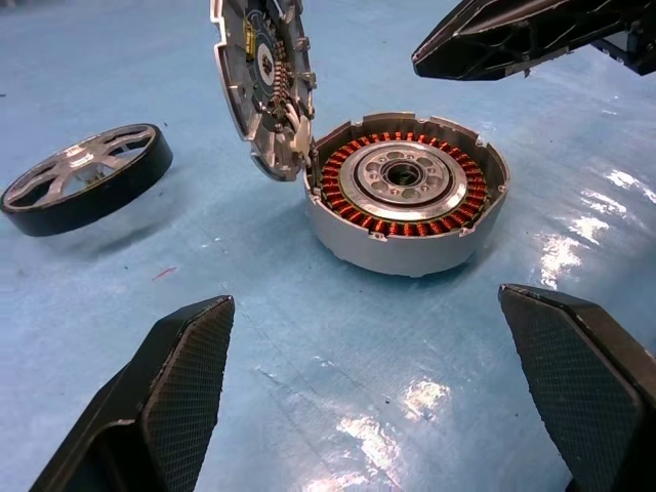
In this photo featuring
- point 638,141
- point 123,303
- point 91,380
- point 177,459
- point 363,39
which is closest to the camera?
point 177,459

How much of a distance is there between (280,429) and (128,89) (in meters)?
0.285

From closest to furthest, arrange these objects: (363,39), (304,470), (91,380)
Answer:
(304,470) → (91,380) → (363,39)

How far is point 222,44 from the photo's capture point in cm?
11.7

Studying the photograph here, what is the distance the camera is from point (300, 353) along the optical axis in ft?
0.528

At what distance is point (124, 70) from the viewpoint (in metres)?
0.326

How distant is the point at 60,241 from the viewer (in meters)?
0.205

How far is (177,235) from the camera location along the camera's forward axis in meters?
0.206

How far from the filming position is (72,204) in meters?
0.179

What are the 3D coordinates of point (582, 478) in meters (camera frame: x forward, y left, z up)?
(0.072, -0.046, -0.042)

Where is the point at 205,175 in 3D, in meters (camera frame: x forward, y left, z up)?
(0.237, 0.072, 0.042)

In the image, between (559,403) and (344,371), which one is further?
(344,371)

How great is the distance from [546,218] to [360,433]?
145 mm

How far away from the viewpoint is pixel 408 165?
0.626 feet

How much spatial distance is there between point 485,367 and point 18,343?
7.42 inches

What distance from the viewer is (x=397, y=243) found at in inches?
6.13

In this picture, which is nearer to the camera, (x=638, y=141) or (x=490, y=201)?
(x=490, y=201)

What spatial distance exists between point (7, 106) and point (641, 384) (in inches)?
15.30

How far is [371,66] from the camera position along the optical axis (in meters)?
0.319

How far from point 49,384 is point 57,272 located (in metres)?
0.061

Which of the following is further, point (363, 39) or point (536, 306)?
point (363, 39)

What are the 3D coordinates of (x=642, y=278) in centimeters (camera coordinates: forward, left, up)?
(18.0, -14.2, -1.4)

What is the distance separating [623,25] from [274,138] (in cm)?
12.2
